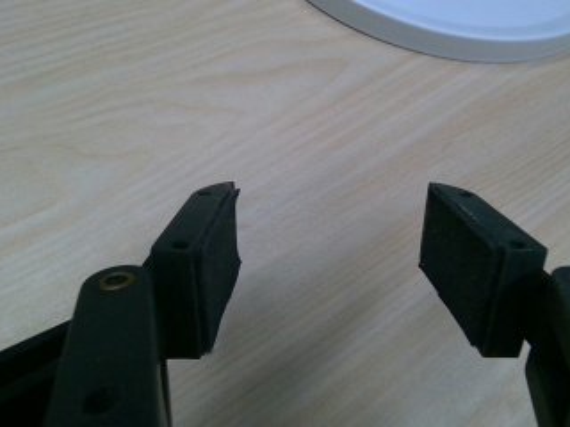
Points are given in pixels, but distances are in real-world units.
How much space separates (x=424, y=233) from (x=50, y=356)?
8.9cm

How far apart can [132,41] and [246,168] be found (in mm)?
82

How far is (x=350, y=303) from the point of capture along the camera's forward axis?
120 mm

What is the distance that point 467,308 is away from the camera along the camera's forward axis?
0.274 feet

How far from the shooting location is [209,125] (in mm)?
150

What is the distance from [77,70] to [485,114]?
0.561 feet

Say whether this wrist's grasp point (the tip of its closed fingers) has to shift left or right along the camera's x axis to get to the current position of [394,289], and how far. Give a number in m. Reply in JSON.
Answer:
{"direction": "right", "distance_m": 0.020}

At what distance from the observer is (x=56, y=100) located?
0.151m

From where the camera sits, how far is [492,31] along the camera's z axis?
0.173 meters

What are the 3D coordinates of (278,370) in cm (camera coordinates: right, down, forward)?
(-0.2, 4.5, 11.0)

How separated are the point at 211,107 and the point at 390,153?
7.3 centimetres

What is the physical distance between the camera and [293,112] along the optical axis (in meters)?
0.156

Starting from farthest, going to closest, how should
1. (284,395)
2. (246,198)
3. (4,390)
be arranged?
(246,198)
(284,395)
(4,390)

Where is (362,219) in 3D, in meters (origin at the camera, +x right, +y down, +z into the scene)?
(0.027, 0.002, 0.135)

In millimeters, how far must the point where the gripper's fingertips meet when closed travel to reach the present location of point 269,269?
26

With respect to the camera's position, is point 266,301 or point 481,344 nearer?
point 481,344

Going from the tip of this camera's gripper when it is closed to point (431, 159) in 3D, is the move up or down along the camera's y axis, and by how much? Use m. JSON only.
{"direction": "up", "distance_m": 0.029}

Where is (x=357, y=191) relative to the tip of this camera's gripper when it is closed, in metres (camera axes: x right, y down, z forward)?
(0.011, -0.016, 0.027)

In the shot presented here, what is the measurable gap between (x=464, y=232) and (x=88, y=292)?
7.6cm

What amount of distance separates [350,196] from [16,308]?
0.356 feet

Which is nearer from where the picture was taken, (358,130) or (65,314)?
(65,314)

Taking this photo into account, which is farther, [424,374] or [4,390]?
[424,374]

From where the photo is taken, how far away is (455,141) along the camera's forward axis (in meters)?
0.155

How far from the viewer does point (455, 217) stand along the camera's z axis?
3.46 inches

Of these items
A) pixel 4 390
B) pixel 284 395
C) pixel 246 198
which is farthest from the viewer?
pixel 246 198

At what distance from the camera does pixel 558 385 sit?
62 millimetres

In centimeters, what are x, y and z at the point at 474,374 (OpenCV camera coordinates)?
(5.7, 4.8, 11.2)
